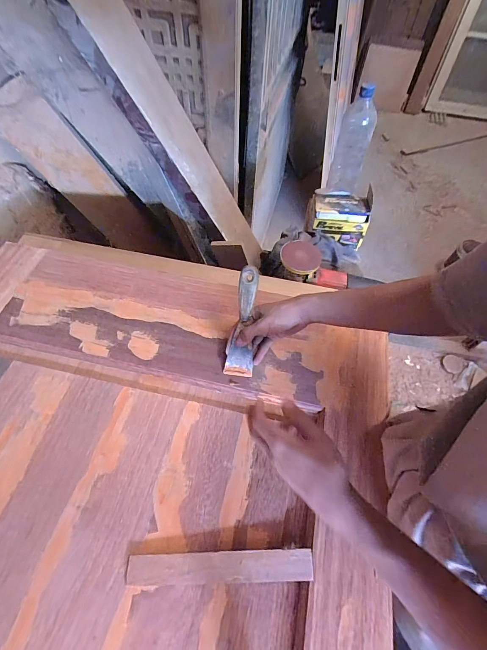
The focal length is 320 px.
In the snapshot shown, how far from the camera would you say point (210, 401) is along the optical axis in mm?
533

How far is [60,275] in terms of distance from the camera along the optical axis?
65.1 centimetres

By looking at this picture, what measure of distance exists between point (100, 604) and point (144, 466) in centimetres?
15.8

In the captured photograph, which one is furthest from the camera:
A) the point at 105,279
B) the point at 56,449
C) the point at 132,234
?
the point at 132,234

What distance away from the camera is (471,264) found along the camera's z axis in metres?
0.355

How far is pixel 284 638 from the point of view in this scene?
1.247 feet

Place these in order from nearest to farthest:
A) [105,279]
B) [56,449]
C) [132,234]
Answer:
[56,449] < [105,279] < [132,234]

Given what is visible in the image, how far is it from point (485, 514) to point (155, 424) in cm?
41.9

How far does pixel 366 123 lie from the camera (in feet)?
2.490

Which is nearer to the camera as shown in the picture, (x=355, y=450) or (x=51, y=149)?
(x=355, y=450)

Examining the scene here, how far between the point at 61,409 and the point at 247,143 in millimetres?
979

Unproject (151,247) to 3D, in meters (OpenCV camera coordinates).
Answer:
(-0.323, -0.274, 1.124)

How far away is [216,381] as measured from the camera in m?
0.543

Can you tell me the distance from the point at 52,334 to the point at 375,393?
583 millimetres

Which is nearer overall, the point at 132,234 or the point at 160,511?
the point at 160,511

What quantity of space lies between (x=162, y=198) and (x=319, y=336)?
2.128 ft

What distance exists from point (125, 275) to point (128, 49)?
0.474m

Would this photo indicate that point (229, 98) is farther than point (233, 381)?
Yes

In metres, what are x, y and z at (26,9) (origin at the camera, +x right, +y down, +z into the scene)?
(-0.472, -0.686, 0.693)

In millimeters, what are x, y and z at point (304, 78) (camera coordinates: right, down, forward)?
(370, -1490, 1928)

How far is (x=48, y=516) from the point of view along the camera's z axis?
1.420 feet

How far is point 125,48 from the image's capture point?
665 mm

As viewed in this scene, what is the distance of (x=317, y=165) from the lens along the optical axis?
2.533 m
